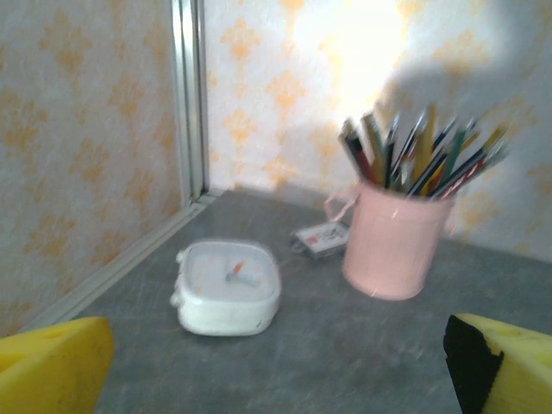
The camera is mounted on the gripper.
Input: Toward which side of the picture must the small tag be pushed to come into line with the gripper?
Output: left
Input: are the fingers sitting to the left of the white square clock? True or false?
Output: false
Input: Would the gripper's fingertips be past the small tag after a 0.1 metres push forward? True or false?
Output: false
